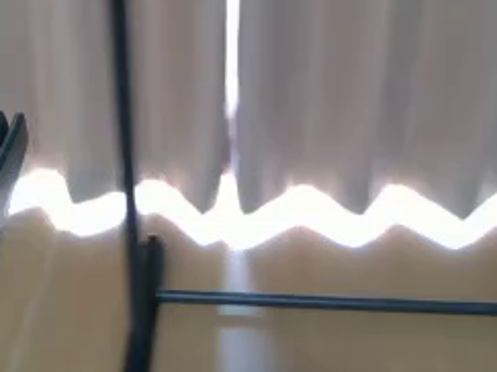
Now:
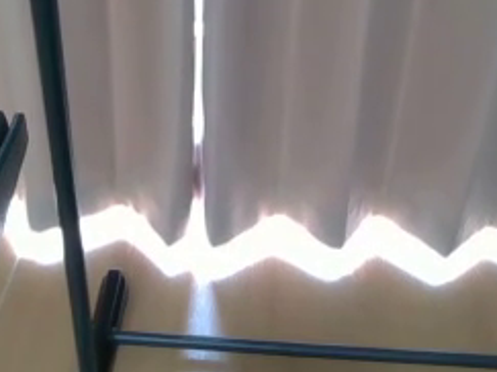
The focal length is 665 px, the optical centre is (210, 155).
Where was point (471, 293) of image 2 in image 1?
[487, 254]
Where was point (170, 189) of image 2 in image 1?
[205, 162]
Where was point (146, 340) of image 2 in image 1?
[187, 297]
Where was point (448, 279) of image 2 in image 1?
[466, 242]
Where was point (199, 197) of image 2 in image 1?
[229, 170]
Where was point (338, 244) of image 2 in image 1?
[361, 210]
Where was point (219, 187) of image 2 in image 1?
[250, 160]
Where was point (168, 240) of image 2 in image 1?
[202, 208]
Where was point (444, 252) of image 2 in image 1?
[462, 215]
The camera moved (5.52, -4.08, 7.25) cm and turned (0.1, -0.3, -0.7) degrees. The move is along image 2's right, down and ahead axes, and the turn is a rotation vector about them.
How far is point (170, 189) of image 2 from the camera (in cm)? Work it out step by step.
Match in image 1: (205, 162)
Lens distortion: small
Corrected for the turn = (205, 162) rotated by (-0.1, 0.3, 0.7) degrees = (208, 163)
Shift in x = 208 - 170 = 38 px
Pixels from centre = 208 - 210 = -2 px
Depth = (focal length * move right - pixels from centre * move ahead) / shift = (665 * 5.52 - (-2) * 7.25) / 38 = (3670.8 - (-14.5)) / 38 = 3685.3 / 38 = 97.0 cm
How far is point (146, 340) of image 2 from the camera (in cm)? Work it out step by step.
Match in image 1: (187, 297)
Lens distortion: small
Corrected for the turn = (187, 297) rotated by (-0.1, 0.3, 0.7) degrees = (189, 298)
Shift in x = 189 - 146 = 43 px
Pixels from centre = 189 - 210 = -21 px
Depth = (focal length * move right - pixels from centre * move ahead) / shift = (665 * 5.52 - (-21) * 7.25) / 43 = (3670.8 - (-152.25)) / 43 = 3823.05 / 43 = 88.9 cm
